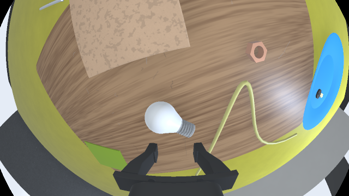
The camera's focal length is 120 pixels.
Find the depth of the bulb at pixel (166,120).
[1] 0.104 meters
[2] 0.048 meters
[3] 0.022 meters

1

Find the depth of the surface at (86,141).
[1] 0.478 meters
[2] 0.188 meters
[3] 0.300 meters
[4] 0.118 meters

2

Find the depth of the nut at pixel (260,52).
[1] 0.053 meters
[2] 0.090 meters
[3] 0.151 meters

2

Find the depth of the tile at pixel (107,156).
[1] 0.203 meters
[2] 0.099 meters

1

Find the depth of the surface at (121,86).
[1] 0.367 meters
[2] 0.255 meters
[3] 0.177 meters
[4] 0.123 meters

4

